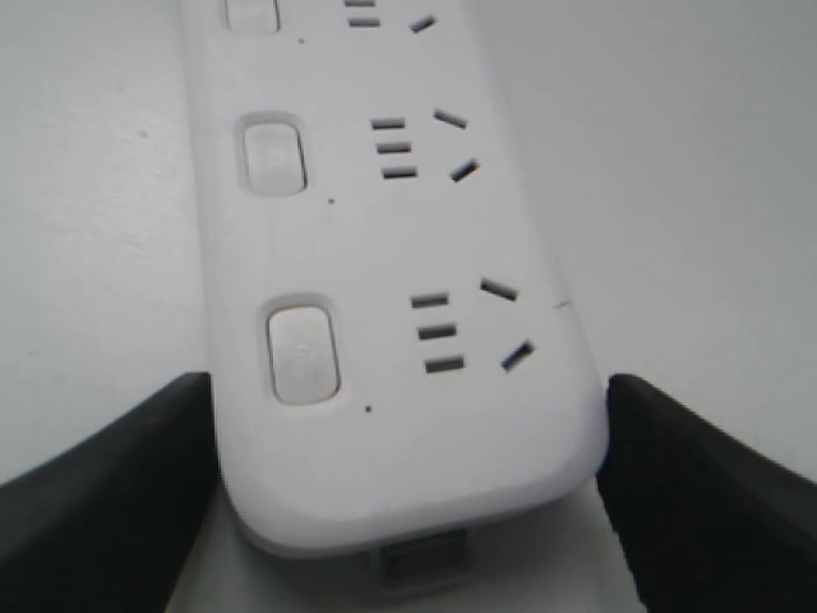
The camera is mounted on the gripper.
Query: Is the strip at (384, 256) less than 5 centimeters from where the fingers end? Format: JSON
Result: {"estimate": true}
